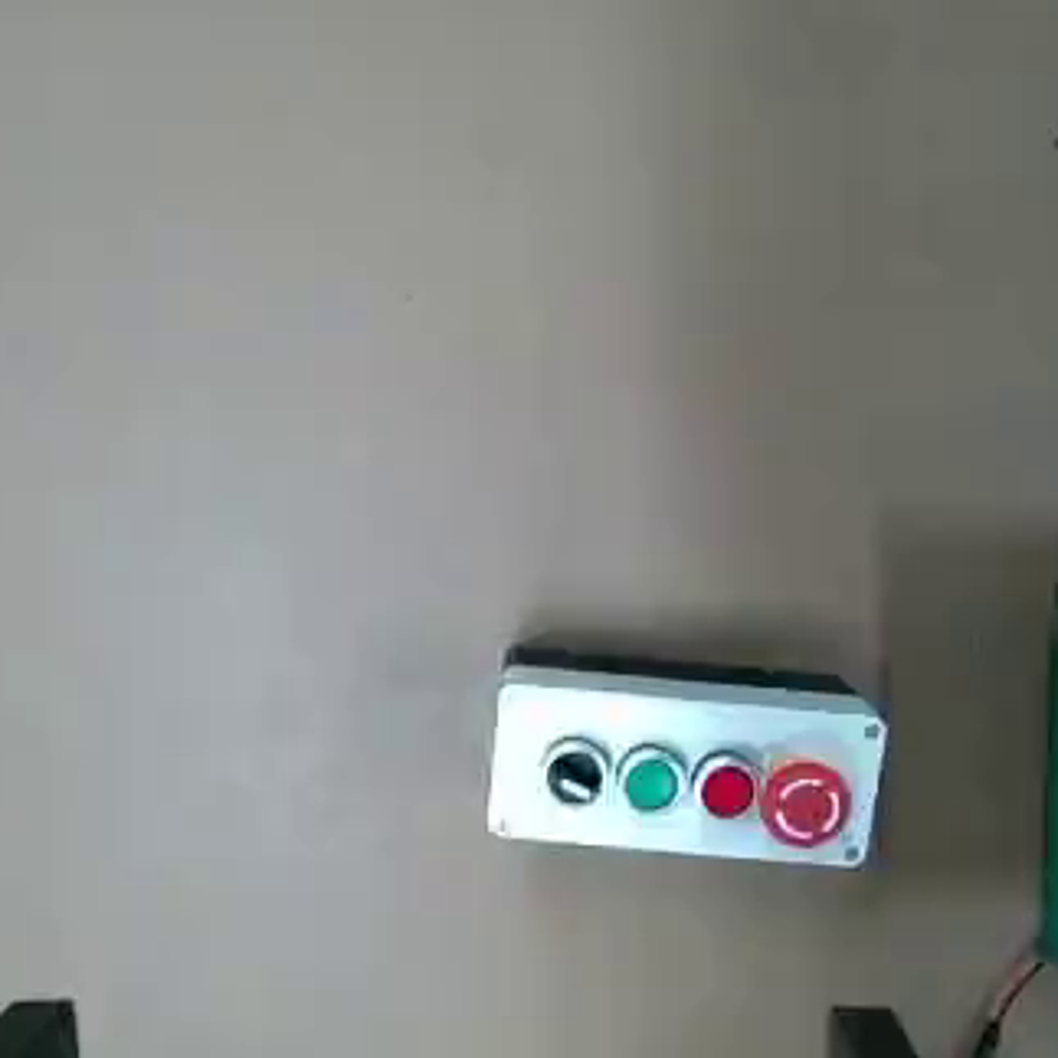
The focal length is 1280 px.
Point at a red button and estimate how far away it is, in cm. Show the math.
Location: (804, 794)
Opposite edges: (761, 804), (850, 804)
Size in pixels = 850 - 761 = 89 px
Actual size ≈ 3.8 cm
Depth = focal length * actual size / size in pixels = 1280 * 3.8 / 89 = 54.7 cm
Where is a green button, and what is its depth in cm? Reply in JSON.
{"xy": [650, 784], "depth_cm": 55.0}
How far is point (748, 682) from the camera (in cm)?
59.0
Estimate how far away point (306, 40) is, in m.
0.554
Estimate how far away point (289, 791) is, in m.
0.632
